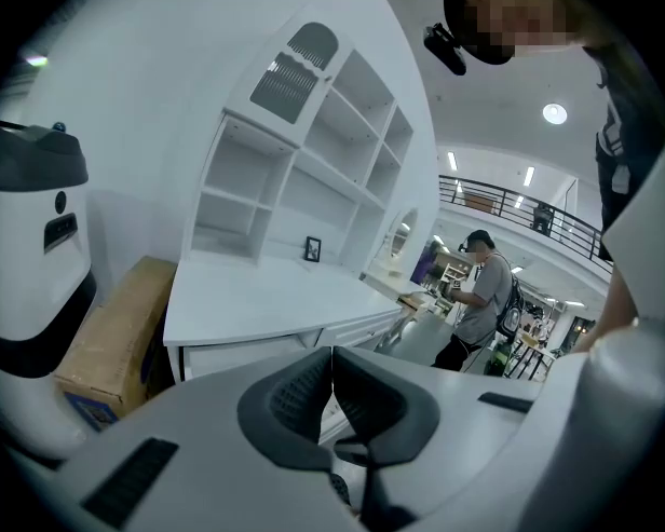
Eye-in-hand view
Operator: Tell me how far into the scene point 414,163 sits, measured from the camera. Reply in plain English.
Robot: In this image, the depth of point 414,163 is roughly 147 cm.
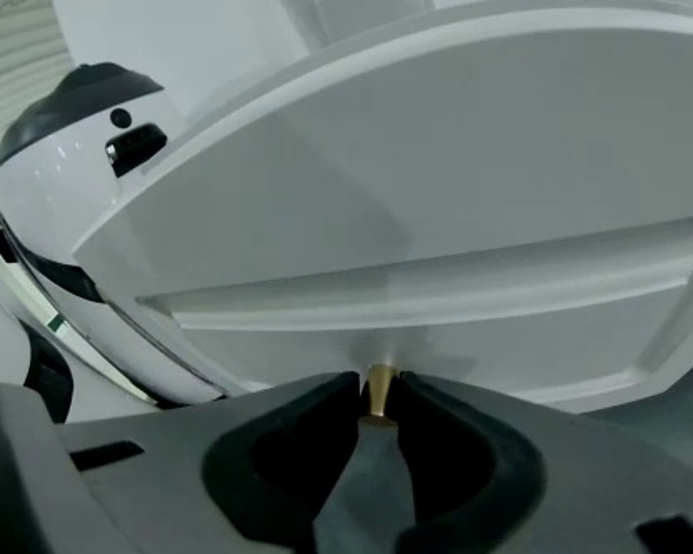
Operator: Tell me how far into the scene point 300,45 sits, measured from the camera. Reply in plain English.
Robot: In this image, the depth of point 300,45 is roughly 38 cm.
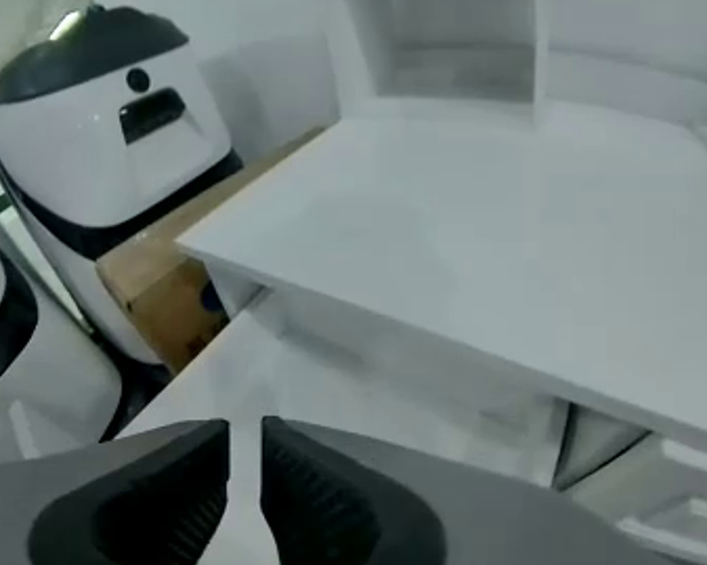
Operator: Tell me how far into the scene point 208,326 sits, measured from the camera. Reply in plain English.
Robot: In this image, the depth of point 208,326 is roughly 50 cm.
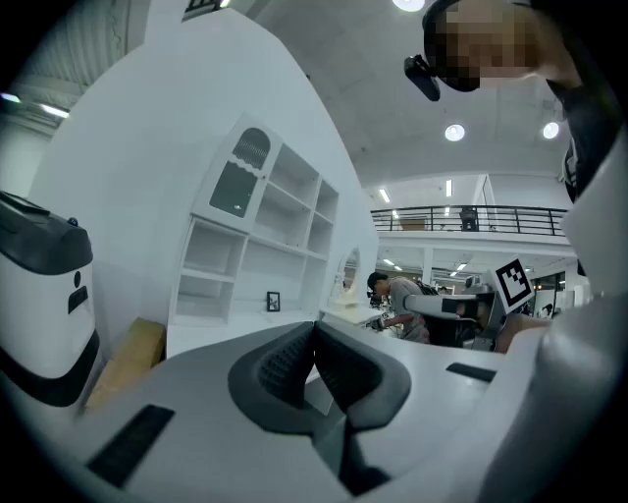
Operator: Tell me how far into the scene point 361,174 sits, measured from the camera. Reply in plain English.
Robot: In this image, the depth of point 361,174 is roughly 471 cm.
